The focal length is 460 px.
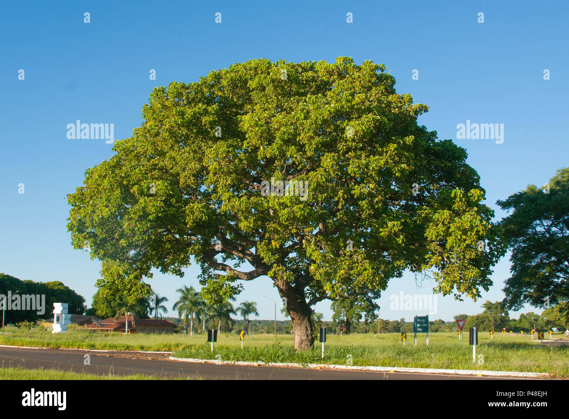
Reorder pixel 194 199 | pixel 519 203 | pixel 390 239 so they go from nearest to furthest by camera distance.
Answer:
pixel 390 239, pixel 194 199, pixel 519 203

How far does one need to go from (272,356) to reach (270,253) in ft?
13.9

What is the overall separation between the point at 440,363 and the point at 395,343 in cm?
734

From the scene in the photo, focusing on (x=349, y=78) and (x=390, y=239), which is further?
(x=349, y=78)

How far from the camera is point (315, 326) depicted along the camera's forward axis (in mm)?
62219

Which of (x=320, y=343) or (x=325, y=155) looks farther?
(x=320, y=343)

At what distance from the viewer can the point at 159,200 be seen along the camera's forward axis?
18812 millimetres

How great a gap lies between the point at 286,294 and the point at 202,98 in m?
10.1

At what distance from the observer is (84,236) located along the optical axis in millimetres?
19719

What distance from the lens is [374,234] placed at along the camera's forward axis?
60.9 ft

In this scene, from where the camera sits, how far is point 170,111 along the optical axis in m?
21.4

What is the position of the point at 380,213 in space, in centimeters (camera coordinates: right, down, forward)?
(391, 15, 1869)

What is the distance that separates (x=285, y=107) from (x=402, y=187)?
6201 mm

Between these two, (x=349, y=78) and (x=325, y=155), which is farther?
(x=349, y=78)

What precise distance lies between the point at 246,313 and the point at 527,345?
54.0m

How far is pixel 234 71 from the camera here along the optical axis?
2253 centimetres

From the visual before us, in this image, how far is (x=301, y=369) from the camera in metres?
16.7

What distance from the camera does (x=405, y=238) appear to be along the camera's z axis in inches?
719

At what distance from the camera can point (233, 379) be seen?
11883 mm

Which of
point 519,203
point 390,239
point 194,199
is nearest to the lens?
point 390,239

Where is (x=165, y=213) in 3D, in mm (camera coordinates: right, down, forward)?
(-4977, 155, 19141)

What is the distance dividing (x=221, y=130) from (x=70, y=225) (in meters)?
7.98

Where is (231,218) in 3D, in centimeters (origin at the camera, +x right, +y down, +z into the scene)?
(-244, 44, 2123)
